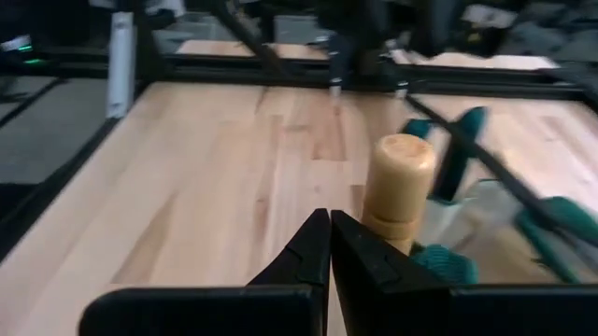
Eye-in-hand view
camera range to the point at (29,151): 1.596 m
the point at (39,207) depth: 0.309 m
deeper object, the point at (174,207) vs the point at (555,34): the point at (555,34)
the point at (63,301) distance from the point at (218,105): 0.310 m
